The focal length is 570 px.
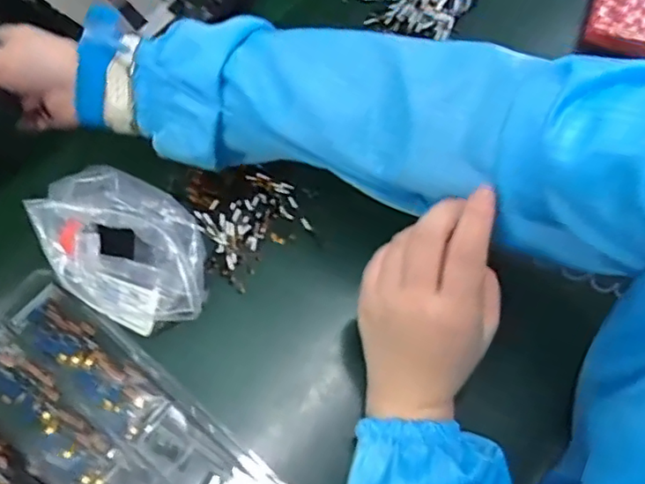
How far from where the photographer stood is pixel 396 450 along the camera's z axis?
319 mm

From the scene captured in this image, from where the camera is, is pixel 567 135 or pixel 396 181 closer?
pixel 567 135

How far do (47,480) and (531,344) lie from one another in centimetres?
33.4

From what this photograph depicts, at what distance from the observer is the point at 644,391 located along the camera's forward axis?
0.292m

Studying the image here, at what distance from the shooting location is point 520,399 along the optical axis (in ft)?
1.341

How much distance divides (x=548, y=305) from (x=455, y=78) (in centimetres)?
18.5

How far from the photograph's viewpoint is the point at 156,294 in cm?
37.1

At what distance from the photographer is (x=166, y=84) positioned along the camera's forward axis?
348 mm

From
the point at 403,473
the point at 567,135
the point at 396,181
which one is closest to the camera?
the point at 567,135

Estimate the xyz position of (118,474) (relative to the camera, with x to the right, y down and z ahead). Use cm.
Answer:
(-12.8, 14.6, 34.9)

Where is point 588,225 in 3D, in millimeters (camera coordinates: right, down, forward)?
(130, -8, 294)

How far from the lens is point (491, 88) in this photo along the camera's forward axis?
30.8 centimetres

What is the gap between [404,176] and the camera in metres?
0.338

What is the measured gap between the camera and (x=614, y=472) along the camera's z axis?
11.96 inches

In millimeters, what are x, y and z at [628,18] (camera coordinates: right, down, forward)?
(258, -190, 512)

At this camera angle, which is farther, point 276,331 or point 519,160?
point 276,331

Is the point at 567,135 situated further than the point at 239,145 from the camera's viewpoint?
No

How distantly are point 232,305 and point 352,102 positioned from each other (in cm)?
16.8

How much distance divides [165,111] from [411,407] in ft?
0.761

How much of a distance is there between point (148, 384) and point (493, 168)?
9.98 inches

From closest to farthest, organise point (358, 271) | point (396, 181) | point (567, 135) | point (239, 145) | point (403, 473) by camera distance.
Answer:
point (567, 135)
point (403, 473)
point (396, 181)
point (239, 145)
point (358, 271)

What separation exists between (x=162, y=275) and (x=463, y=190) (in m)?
0.197

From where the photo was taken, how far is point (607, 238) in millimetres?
296
